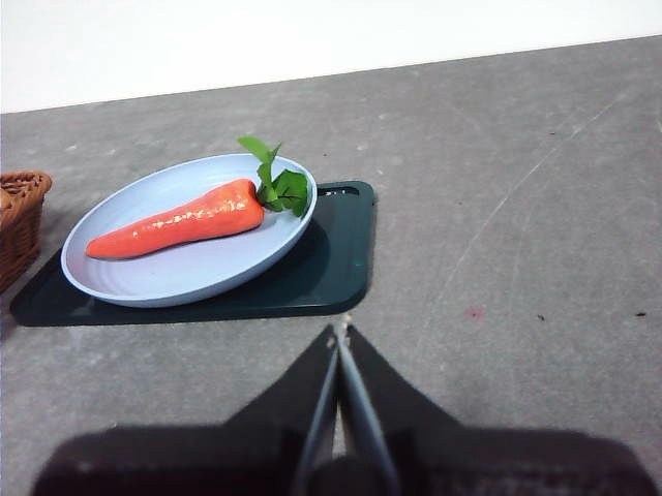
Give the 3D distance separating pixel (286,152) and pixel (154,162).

around 16.1 cm

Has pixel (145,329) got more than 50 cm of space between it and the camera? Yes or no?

no

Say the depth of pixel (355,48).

around 69.2 cm

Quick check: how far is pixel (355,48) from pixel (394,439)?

around 70.2 cm

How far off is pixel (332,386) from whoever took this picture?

around 10.6 cm

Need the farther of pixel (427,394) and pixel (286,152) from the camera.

pixel (286,152)

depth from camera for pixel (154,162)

around 54.8 cm

